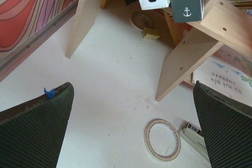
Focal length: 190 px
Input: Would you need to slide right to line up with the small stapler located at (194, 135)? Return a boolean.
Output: True
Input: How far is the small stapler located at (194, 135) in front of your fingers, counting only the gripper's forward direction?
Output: 3in.
